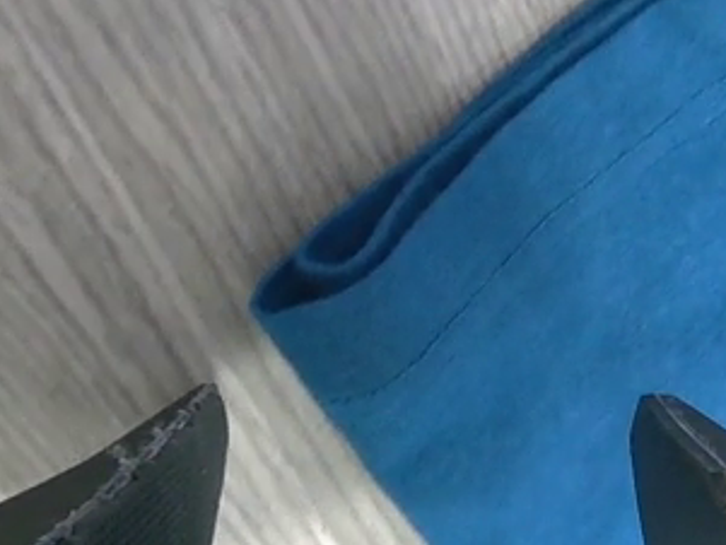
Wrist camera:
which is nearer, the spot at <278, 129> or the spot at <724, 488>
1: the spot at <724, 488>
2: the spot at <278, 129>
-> 1
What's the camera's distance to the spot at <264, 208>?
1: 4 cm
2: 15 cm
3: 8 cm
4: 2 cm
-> 2
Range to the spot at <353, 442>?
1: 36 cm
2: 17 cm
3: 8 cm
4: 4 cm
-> 2
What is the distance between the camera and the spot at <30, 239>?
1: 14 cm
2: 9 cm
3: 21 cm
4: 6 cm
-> 1
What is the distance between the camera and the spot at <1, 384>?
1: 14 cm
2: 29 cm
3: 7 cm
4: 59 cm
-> 1
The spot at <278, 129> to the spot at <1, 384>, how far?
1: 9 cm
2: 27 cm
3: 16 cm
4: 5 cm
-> 4
